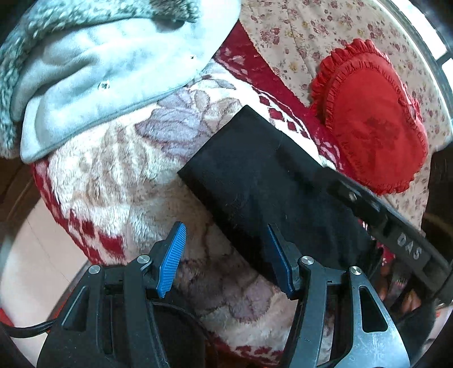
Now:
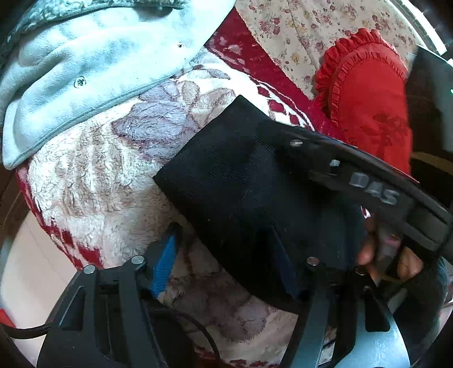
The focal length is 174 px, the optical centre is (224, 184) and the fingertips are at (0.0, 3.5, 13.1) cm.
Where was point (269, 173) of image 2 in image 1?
[273, 171]
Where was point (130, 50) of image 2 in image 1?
[149, 59]
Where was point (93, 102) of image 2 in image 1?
[117, 105]
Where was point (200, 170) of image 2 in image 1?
[217, 166]
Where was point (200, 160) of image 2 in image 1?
[217, 159]
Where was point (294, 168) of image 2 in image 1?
[292, 167]
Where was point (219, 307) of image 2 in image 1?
[230, 287]
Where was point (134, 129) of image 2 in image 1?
[157, 131]
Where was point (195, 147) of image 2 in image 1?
[211, 148]
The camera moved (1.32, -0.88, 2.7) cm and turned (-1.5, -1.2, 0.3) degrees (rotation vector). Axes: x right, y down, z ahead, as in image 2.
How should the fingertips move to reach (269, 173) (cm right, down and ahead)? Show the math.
Same point in image 1: (273, 171)
Lens distortion: small
With the camera's turn undone = (273, 171) rotated by (1.5, 1.2, -0.3) degrees = (277, 166)
Disparity in x = 277 − 269 = 8 px, too small to triangulate
Depth by eye ≈ 12.9 cm
Right of the camera = (x − centre x) × depth / focal length = (269 − 224) × 12.9 / 174 = 3.3 cm
Down from the camera = (y − centre y) × depth / focal length = (173 − 184) × 12.9 / 174 = -0.8 cm
From the fingertips = (right, down, depth) − fingertips = (3.3, -0.8, 12.9) − (0.0, 3.5, 13.1) = (3.3, -4.3, -0.2) cm
Between the fingers? no
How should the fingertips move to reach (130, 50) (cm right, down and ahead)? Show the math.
Same point in image 1: (149, 59)
Lens distortion: too large to triangulate
Depth by eye ≈ 12.2 cm
Right of the camera ≈ -9.9 cm
Down from the camera ≈ -14.2 cm
From the fingertips = (right, down, depth) − fingertips = (-9.9, -14.2, 12.2) − (0.0, 3.5, 13.1) = (-9.9, -17.7, -0.9) cm
Between the fingers? no
